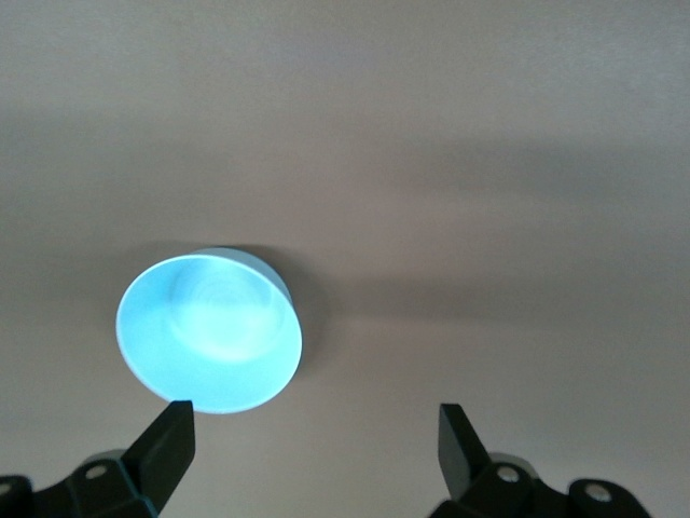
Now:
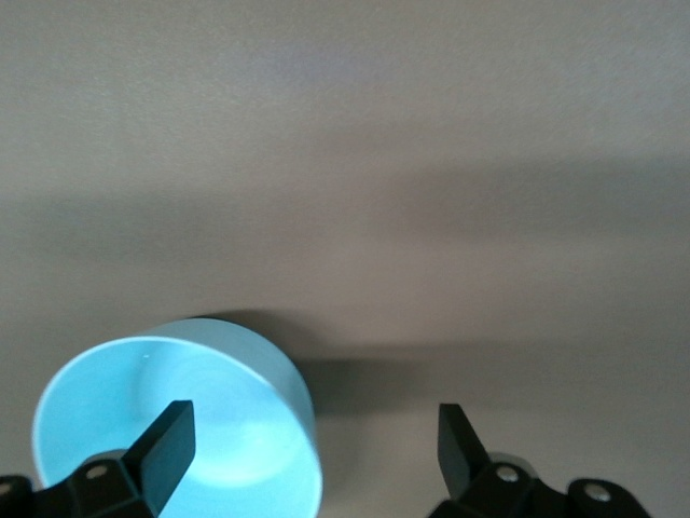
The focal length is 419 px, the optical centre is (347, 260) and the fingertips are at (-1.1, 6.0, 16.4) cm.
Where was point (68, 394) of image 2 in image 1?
[134, 295]
